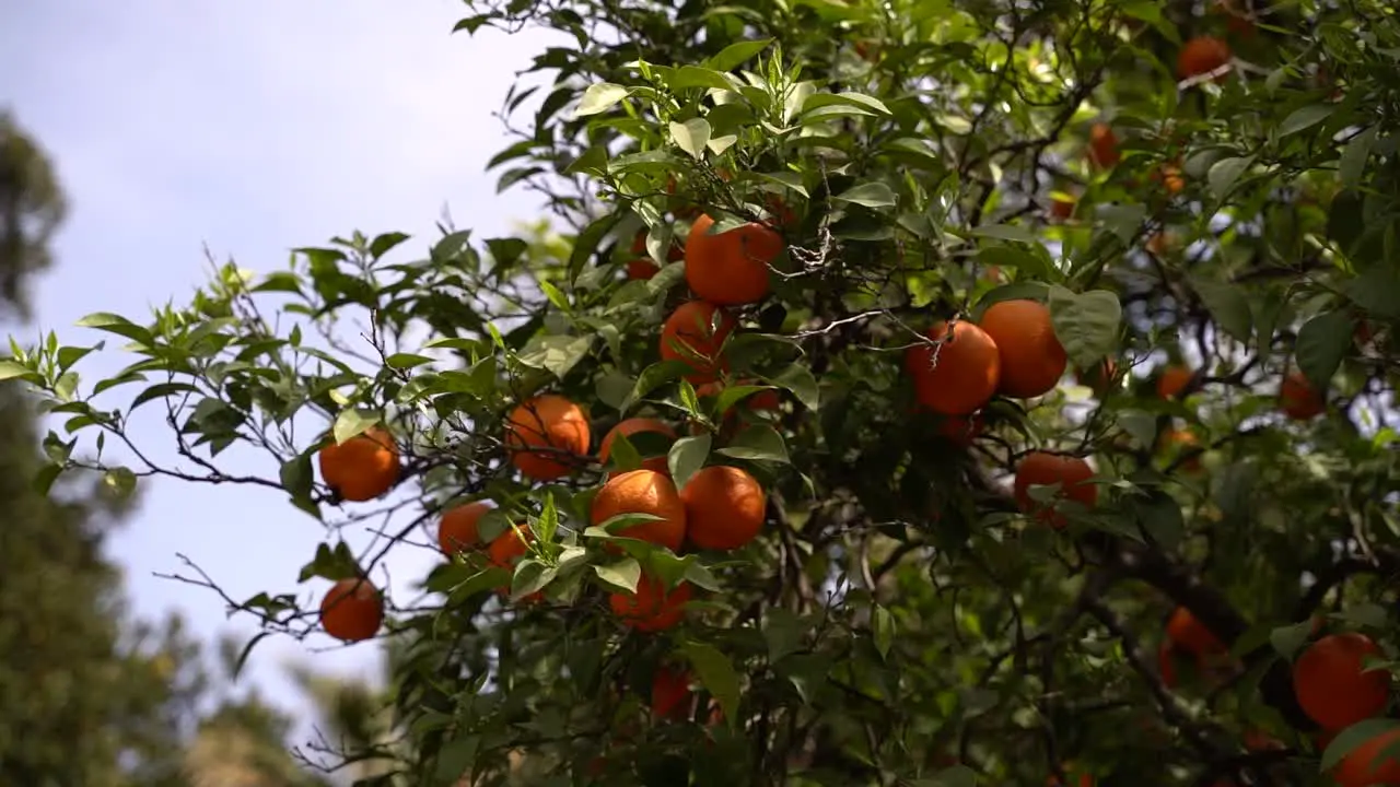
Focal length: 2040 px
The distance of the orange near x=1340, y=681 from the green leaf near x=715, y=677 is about 0.5 metres.
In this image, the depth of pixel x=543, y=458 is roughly 1.6 metres.
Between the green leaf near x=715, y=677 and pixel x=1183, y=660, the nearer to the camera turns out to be the green leaf near x=715, y=677.
